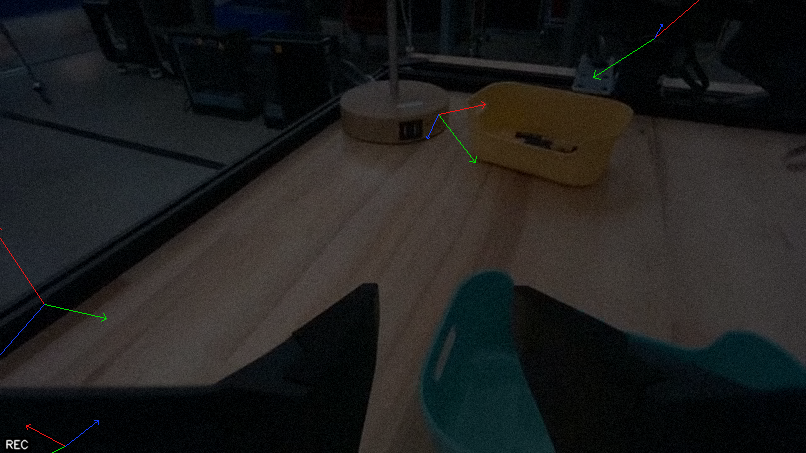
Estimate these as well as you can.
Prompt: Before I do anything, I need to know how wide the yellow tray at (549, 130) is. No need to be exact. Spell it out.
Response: Fourteen centimetres.

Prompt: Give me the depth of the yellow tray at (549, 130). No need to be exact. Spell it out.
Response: Forty-seven centimetres.

